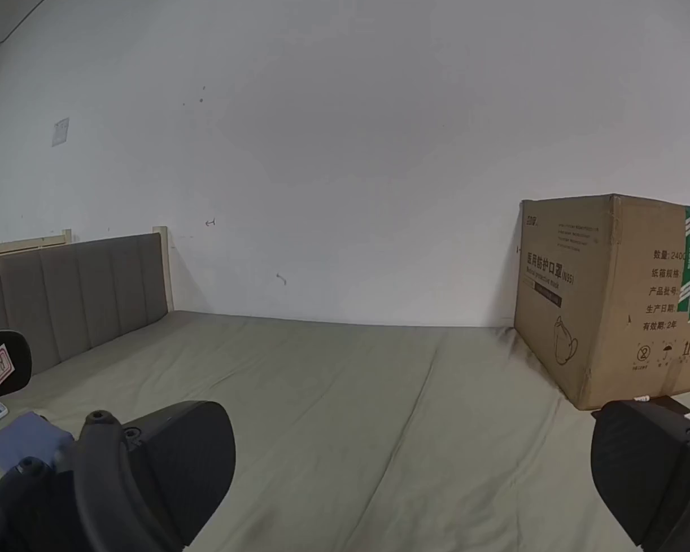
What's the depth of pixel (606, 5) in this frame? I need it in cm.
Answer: Approximately 74.9 cm.
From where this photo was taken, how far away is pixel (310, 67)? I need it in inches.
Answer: Depth: 43.7 in.
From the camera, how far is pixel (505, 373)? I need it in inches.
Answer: That's 30.6 in.
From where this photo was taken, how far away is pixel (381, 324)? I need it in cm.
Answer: Its depth is about 124.8 cm.
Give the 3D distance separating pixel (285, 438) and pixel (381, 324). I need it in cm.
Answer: Roughly 72.9 cm in a straight line.
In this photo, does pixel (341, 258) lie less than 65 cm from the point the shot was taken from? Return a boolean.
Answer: False
